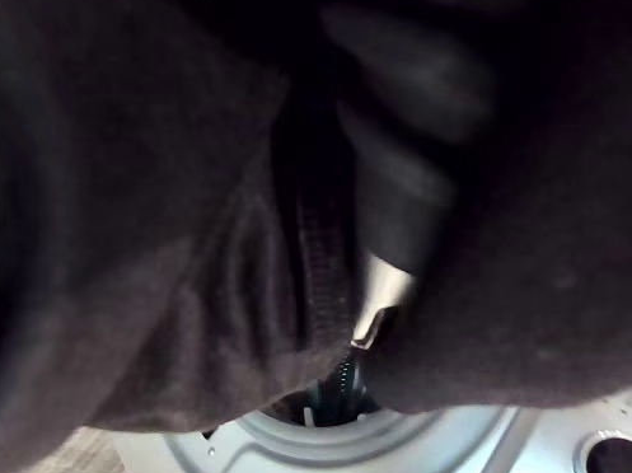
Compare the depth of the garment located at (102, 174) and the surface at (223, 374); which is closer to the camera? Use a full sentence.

Comparing the garment located at (102, 174) with the surface at (223, 374), the nearer to the camera is the garment located at (102, 174).

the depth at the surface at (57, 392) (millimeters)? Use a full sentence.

As far as I can tell, the surface at (57, 392) is 66 mm from the camera.

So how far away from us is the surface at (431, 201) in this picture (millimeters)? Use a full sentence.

The surface at (431, 201) lies at roughly 62 mm from the camera.

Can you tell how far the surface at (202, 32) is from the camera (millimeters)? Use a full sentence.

In this image, the depth of the surface at (202, 32) is roughly 59 mm.

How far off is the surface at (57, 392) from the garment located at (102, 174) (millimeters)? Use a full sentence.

The segment joining the garment located at (102, 174) and the surface at (57, 392) has a length of 38 mm.

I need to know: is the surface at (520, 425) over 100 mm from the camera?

Yes.

